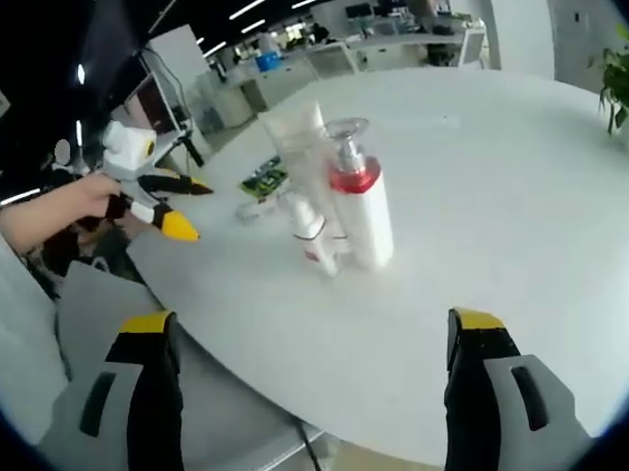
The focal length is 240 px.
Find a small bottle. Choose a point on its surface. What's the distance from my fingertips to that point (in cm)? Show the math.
Where the fingertips would meet: at (330, 308), depth ≈ 12.8 cm
Small bottle: at (308, 224), depth ≈ 20.9 cm
Ahead = object depth − fingertip depth = 20.9 − 12.8 = 8.1 cm
Right of the fingertips ≈ -1.3 cm
Down from the fingertips ≈ -4.4 cm
Distance = √(ahead² + right² + down²) = √(8.1² + (-1.3)² + (-4.4)²) = 9.3 cm
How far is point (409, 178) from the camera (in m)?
0.348
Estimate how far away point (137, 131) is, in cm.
24.3
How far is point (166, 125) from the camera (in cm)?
66.3
